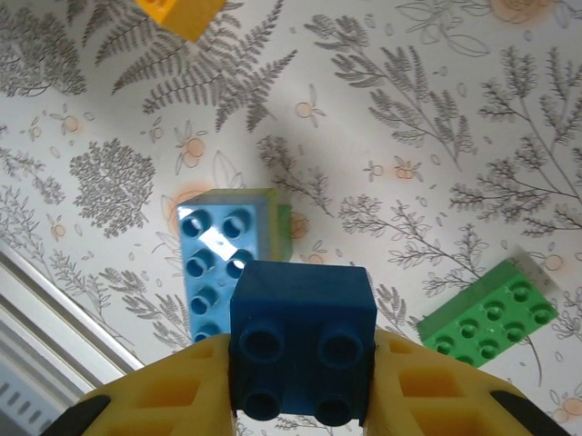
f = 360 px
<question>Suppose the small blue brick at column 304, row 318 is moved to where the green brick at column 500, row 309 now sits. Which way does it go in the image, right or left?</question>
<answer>right</answer>
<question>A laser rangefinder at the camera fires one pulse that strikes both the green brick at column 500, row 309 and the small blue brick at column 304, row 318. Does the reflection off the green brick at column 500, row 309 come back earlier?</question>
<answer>no</answer>
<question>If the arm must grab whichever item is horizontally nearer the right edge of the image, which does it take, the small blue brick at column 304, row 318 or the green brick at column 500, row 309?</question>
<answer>the green brick</answer>
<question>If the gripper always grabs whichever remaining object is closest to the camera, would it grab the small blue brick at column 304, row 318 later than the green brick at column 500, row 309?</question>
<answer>no</answer>
